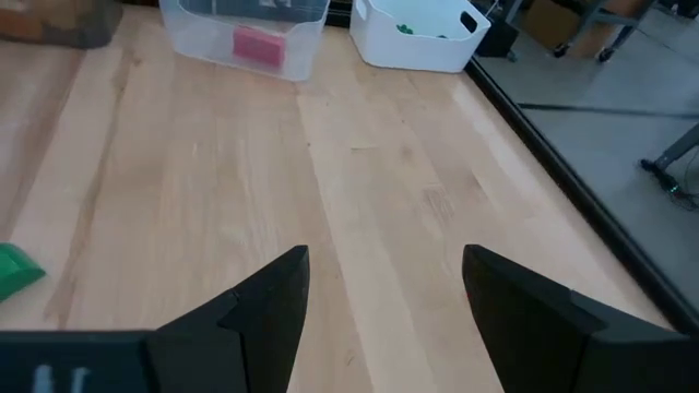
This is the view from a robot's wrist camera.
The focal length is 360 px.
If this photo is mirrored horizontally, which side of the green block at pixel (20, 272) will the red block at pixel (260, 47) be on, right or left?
Left.
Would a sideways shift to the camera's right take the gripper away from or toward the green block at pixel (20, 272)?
Away from.
